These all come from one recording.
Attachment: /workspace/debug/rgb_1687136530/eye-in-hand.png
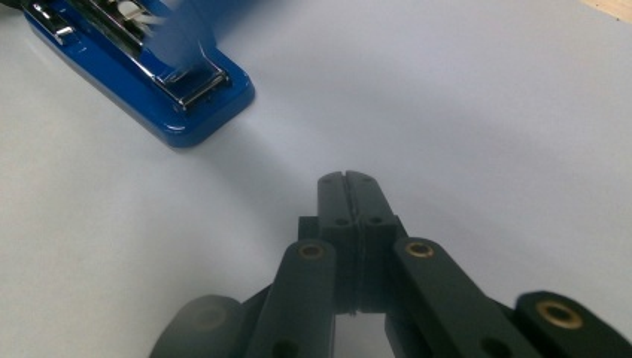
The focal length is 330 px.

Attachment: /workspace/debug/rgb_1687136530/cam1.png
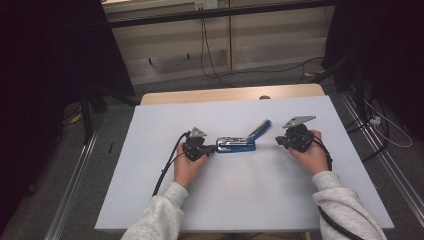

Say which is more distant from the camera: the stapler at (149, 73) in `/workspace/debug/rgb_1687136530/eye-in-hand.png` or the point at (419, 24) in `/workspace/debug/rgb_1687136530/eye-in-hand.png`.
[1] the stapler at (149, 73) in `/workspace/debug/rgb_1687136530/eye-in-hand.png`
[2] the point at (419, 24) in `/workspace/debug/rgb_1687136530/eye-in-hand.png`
2
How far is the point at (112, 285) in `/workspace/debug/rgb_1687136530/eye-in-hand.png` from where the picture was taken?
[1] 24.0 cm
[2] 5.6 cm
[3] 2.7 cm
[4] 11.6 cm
4
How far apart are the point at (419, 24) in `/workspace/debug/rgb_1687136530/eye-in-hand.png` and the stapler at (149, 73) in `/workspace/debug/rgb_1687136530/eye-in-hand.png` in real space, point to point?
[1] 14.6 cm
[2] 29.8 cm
1
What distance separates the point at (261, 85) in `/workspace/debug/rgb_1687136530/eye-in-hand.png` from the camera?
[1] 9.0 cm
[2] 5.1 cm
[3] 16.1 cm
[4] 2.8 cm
3
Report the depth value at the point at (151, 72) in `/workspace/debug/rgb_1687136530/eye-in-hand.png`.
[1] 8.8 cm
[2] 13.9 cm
2
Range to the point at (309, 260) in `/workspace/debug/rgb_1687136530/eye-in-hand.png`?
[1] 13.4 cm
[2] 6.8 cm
2
